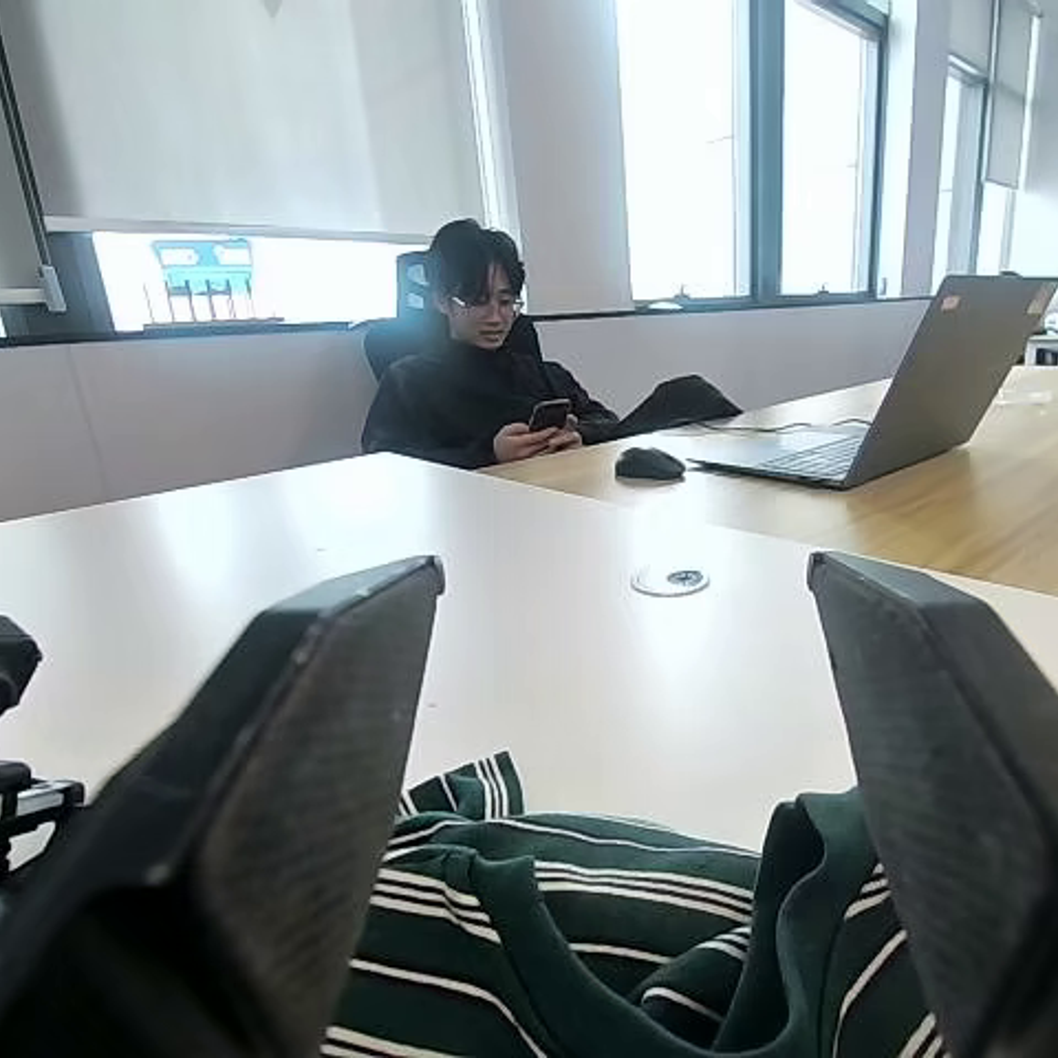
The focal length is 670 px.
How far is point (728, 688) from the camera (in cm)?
35.8
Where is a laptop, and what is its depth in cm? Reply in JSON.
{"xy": [992, 314], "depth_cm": 75.2}
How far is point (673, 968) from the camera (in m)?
0.17
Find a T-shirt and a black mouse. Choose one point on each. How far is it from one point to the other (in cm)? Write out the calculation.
T-shirt: pixel (523, 935), depth ~ 17.4 cm
Black mouse: pixel (646, 463), depth ~ 86.7 cm
Difference across the image ~ 23.1 cm
Depth difference = 86.7 - 17.4 = 69.3 cm
Distance = sqrt(difference across the image**2 + depth difference**2) = sqrt(23.1**2 + 69.3**2) = 73.0 cm
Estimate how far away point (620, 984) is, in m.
0.18
